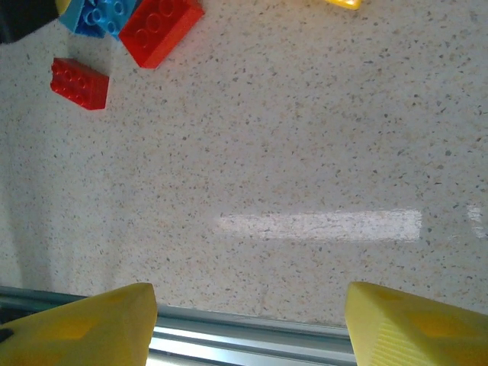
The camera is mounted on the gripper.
> Which direction, right or left as seen in the image, should the larger red lego at <160, 23> be nudged to get it farther from the small red lego at <75, 81>?
A. right
B. left
A
> Laying a cloth over one half of the frame, left or right, which half leaves the blue brick at <77, 18> uncovered?
A. right
B. left
A
> Suppose something hits the larger red lego at <160, 23> on the side next to the blue brick at <77, 18>. Does the larger red lego at <160, 23> move left or right in the image?
A. right
B. left
A
> Pushing it away from the image centre, which direction does the small red lego at <75, 81> go: left or right?
A. right
B. left
B
